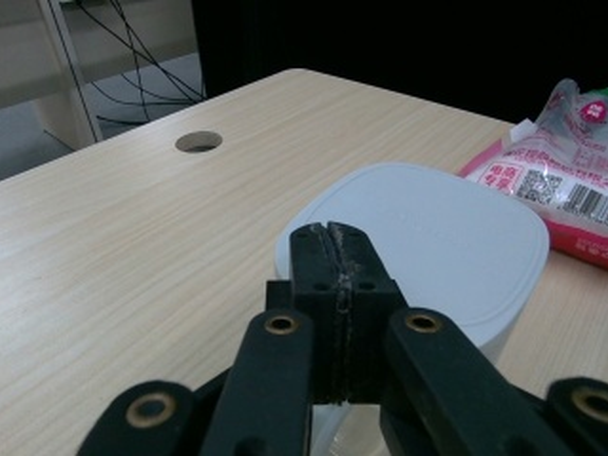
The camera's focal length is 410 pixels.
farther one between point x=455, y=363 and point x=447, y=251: point x=447, y=251
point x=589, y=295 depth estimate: 26.7 cm
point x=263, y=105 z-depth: 51.3 cm
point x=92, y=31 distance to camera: 143.3 cm
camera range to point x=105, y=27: 144.3 cm
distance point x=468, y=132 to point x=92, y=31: 147.9 cm
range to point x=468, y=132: 45.5 cm
